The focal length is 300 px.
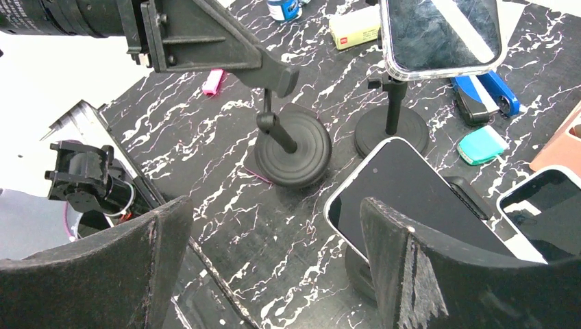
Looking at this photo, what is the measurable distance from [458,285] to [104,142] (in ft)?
2.315

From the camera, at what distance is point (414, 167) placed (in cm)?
18.4

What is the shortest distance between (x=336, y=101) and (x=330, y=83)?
0.136 ft

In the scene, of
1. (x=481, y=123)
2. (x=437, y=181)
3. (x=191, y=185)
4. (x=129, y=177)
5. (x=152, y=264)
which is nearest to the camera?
(x=152, y=264)

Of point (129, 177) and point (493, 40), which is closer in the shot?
point (493, 40)

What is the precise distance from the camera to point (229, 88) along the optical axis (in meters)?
0.601

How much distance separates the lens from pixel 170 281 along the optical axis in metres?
0.121

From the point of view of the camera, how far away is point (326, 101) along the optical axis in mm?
531

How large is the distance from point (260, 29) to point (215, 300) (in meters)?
0.549

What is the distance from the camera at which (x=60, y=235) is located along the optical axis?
1.784 ft

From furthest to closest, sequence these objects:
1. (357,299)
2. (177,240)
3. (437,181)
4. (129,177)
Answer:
(129,177) → (357,299) → (437,181) → (177,240)

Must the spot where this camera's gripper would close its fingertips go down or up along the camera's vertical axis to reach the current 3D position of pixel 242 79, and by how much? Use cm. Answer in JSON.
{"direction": "up", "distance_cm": 9.7}

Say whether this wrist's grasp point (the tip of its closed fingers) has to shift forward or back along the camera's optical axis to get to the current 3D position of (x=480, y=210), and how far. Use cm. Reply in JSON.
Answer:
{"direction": "forward", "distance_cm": 4.0}

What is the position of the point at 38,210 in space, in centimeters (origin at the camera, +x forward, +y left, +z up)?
(58.5, 50.4, -8.5)

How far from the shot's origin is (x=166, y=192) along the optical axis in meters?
0.527

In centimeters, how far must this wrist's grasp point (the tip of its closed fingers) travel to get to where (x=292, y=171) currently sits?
26.3

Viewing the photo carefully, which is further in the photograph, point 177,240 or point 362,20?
point 362,20

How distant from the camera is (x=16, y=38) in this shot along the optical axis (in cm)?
54.8

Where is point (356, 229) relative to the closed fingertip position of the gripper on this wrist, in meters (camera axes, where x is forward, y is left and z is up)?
(0.029, -0.047, -0.020)

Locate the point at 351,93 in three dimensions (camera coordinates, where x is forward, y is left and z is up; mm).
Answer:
(525, -106, 131)

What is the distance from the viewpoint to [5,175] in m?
0.376

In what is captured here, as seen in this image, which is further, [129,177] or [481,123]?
[129,177]

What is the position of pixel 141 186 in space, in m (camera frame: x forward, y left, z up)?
(0.545, 0.276, -0.034)

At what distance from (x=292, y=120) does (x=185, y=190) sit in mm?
233

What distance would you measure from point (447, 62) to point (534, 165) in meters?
0.312

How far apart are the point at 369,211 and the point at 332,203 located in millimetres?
42

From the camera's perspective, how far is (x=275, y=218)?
0.457 meters
